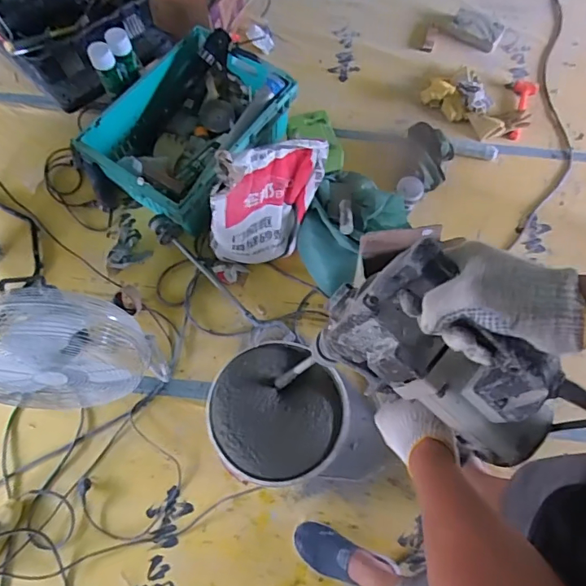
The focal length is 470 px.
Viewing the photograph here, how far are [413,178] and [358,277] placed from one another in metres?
0.514

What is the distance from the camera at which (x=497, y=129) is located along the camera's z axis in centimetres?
162.7

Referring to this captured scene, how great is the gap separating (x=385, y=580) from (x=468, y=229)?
1044 millimetres

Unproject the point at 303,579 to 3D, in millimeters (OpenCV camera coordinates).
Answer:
(26, 724, 1199)

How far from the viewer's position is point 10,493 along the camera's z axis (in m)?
1.216

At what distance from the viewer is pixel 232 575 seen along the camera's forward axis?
1200mm

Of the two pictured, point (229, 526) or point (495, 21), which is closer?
point (229, 526)

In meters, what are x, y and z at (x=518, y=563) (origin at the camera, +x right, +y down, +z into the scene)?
(0.159, 0.191, 0.333)

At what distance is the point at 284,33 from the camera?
1811 millimetres

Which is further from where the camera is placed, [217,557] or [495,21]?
[495,21]

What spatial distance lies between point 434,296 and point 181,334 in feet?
3.716

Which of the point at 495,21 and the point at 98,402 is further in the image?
the point at 495,21

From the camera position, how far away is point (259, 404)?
3.343 ft

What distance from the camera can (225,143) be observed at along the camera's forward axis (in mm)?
1504

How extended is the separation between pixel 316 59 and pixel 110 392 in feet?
4.553

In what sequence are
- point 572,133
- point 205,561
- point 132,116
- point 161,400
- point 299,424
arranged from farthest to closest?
point 572,133 > point 132,116 > point 161,400 > point 205,561 > point 299,424

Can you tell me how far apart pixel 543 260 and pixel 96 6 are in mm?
1768

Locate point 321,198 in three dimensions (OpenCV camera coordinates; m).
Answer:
(0.086, -0.279, 1.408)

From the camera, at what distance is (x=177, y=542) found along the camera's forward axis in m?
1.225

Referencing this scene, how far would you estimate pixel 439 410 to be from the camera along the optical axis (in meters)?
0.488

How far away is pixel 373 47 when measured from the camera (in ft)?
5.824

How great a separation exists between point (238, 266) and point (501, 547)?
47.26 inches

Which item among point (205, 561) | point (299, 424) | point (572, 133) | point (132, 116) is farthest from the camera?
point (572, 133)
